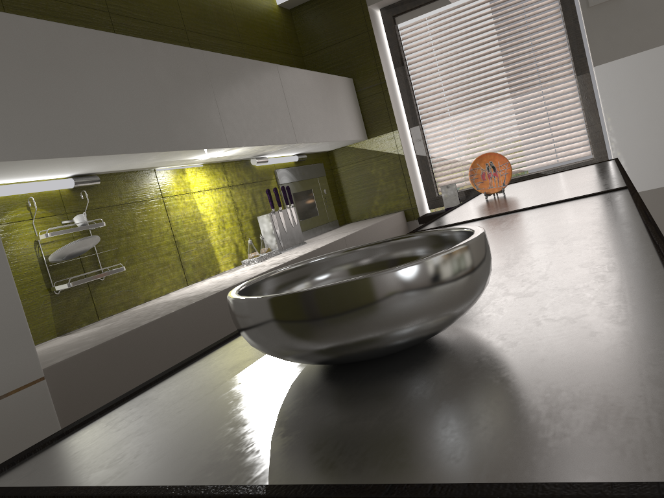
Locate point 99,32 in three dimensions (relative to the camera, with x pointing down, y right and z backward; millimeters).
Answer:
(-743, -796, -1969)

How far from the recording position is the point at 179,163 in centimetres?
262

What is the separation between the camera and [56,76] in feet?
5.82

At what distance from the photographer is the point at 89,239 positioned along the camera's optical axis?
77.6 inches

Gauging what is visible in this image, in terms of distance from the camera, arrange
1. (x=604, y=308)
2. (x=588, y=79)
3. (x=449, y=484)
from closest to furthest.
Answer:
(x=449, y=484) → (x=604, y=308) → (x=588, y=79)

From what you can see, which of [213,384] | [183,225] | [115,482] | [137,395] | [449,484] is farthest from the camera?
[183,225]

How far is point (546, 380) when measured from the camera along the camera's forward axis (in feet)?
1.50

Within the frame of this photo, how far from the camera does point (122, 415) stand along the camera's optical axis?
672mm

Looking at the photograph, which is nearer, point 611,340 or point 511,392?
point 511,392

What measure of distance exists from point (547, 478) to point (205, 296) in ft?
5.89

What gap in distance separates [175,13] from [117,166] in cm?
113

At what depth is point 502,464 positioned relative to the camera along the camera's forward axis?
351 mm

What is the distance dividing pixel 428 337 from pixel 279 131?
97.4 inches

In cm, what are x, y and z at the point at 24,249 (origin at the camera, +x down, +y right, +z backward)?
(0, -103, -193)

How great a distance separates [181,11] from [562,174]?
209cm

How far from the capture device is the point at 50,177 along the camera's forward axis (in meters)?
2.05

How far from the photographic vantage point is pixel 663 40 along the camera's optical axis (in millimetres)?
3129

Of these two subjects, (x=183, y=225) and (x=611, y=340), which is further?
(x=183, y=225)

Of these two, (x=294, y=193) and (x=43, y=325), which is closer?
(x=43, y=325)

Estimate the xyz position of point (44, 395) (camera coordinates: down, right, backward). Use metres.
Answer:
(0.36, -0.70, -1.40)

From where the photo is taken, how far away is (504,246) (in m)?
1.15

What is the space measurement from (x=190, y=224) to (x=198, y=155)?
35 centimetres

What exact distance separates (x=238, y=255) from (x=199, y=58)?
1.01 meters
